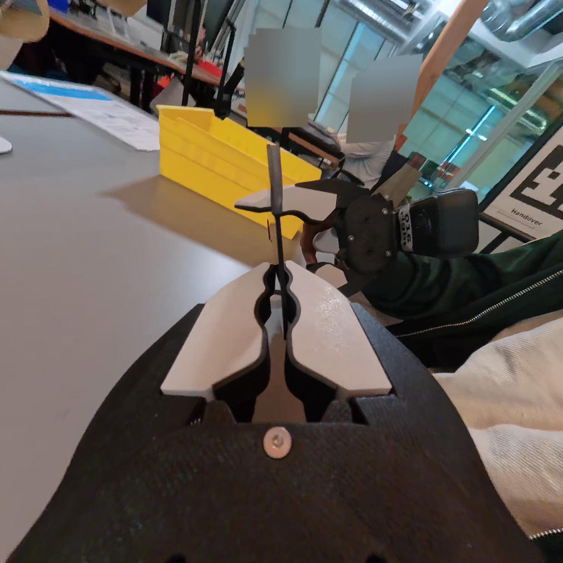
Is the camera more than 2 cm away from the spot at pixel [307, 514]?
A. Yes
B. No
A.

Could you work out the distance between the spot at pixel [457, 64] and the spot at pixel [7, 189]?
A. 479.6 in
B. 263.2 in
B.

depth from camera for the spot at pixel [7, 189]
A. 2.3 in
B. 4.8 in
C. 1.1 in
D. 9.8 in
D.

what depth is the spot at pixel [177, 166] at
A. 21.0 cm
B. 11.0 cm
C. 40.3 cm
C.

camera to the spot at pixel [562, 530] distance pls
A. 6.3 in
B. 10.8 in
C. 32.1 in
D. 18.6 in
A.

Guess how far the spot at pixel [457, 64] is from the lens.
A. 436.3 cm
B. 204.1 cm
A.

